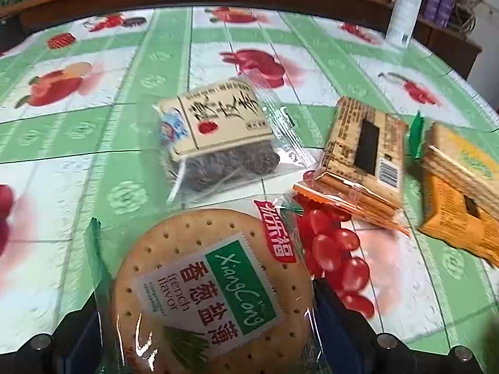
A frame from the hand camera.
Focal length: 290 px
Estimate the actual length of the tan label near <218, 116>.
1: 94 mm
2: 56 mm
2
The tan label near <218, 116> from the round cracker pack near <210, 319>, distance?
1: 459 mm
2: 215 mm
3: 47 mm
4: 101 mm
4
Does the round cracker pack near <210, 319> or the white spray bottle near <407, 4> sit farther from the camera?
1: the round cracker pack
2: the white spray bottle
2
